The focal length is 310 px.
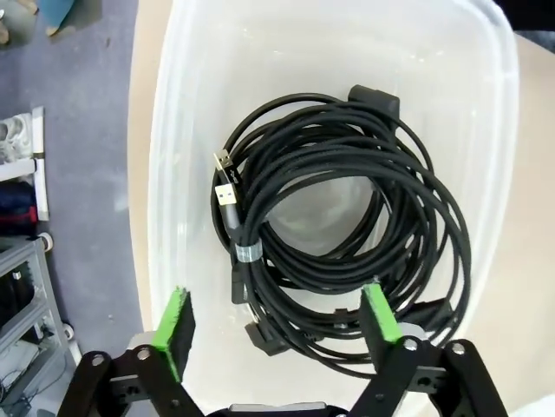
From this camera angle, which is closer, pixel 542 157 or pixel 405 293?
pixel 405 293

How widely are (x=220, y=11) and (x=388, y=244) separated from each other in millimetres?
202

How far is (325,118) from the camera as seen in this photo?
0.21 meters

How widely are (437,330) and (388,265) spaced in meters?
0.06

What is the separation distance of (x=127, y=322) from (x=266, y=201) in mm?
1394

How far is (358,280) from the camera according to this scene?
0.23m

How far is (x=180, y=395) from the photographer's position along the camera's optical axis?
0.08 metres

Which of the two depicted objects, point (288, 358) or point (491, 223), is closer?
point (491, 223)

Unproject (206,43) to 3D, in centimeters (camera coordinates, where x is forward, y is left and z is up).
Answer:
(17.7, 4.4, 10.9)

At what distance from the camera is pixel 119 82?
3.440 ft

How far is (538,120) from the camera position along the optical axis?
0.862ft

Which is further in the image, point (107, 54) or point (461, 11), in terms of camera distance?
point (107, 54)

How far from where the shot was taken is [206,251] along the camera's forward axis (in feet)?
0.88

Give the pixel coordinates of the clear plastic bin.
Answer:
(165, 156)

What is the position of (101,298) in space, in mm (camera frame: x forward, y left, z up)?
(1263, 804, -386)

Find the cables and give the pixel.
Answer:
(338, 234)

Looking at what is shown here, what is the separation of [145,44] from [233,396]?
39.5 cm

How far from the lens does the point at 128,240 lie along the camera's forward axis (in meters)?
1.19

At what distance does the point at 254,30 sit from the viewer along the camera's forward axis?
0.22 meters
